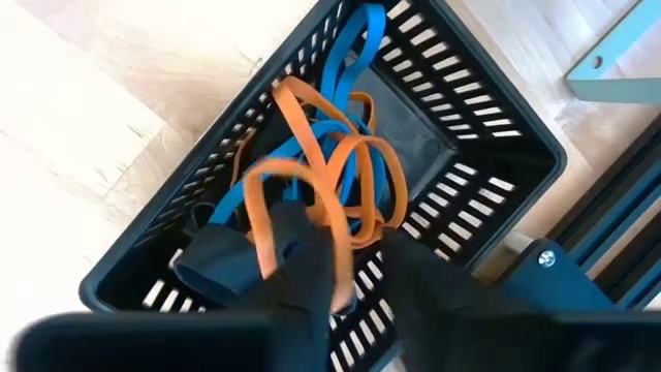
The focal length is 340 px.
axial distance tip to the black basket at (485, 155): 6 centimeters
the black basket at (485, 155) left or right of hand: right
